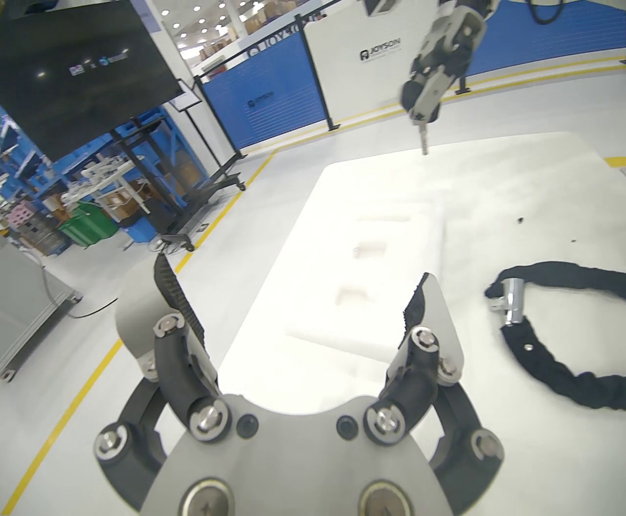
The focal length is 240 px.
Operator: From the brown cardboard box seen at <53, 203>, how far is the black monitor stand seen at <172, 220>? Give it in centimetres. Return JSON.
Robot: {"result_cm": 332.2}
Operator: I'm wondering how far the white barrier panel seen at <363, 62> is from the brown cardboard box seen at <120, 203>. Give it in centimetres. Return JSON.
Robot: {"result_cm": 302.9}
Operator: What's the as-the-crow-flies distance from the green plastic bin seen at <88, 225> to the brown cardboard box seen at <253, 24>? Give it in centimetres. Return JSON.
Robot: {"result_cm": 375.7}
